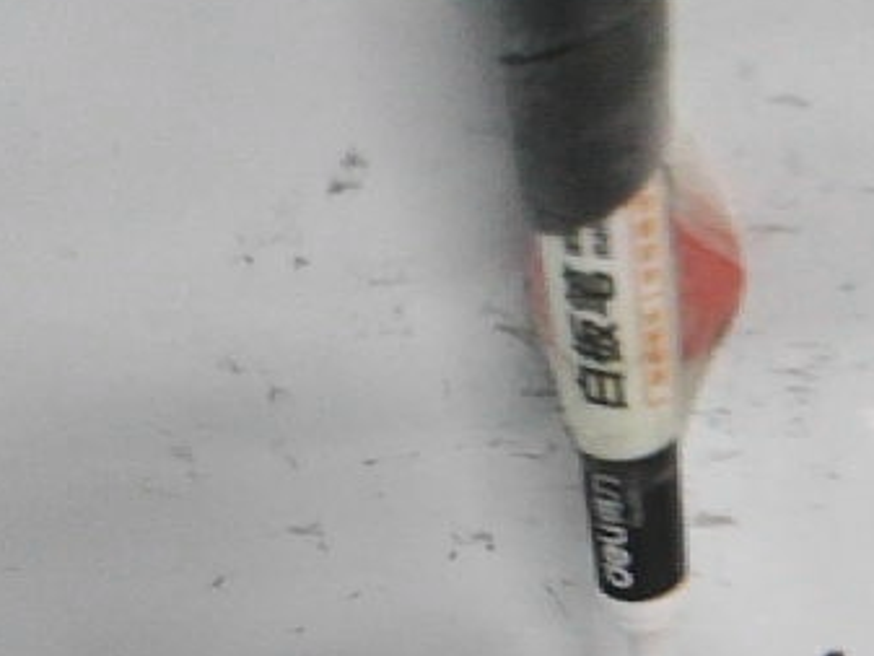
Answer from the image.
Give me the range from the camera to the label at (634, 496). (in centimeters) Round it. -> 17
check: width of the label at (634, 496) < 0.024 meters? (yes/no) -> Yes
